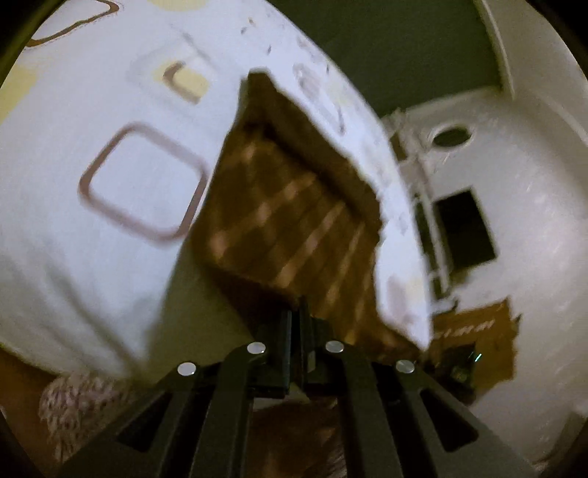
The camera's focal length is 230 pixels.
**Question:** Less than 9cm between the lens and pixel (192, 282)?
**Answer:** nope

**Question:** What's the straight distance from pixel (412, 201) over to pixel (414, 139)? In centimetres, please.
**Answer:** 90.2cm

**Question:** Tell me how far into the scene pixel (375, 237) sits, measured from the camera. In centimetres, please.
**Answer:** 51.7cm

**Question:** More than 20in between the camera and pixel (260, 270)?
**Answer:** nope

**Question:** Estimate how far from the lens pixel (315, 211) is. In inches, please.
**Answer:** 13.2in

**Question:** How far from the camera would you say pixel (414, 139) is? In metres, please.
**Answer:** 2.286m

